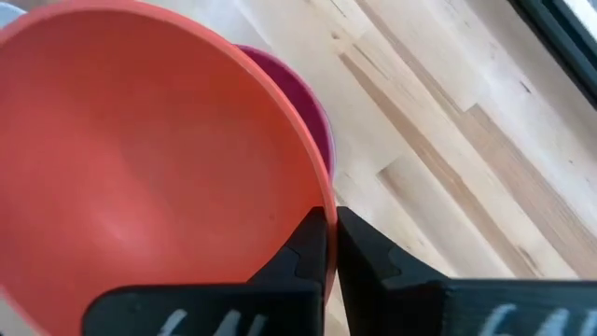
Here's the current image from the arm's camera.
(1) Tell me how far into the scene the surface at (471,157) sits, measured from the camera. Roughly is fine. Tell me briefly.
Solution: Around 283 mm.
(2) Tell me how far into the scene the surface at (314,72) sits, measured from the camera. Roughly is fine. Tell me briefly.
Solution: Around 294 mm.
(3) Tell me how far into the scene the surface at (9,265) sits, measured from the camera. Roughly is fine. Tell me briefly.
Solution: Around 121 mm.
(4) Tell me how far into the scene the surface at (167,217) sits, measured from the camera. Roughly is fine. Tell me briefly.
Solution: Around 138 mm.
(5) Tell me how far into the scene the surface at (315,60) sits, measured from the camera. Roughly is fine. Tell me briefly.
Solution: Around 292 mm.
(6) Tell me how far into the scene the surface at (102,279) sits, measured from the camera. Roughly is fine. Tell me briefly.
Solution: Around 132 mm.
